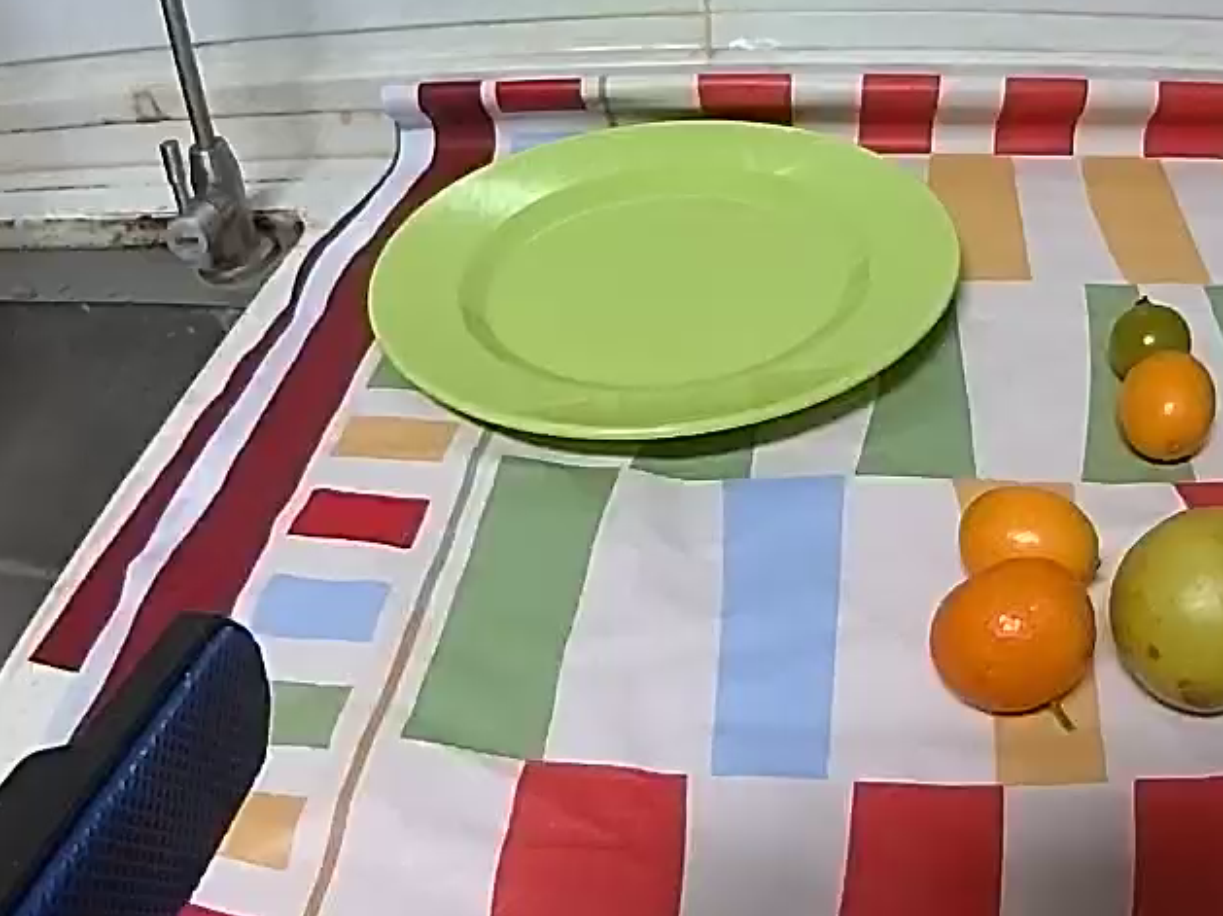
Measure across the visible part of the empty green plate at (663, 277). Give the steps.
Actual span ~ 22.0 cm
Edge pixels: (371, 324), (960, 240)
Span in pixels = sqrt((960 - 371)**2 + (324 - 240)**2) = 595 px
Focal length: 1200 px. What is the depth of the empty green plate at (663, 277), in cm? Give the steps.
Distance = focal length * actual span / span in pixels = 1200 * 22.0 / 595 = 44.4 cm
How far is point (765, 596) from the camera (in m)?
0.322
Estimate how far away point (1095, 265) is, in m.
0.461
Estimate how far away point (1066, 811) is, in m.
0.256
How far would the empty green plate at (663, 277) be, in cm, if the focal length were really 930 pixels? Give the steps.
Distance = focal length * actual span / span in pixels = 930 * 22.0 / 595 = 34.4 cm
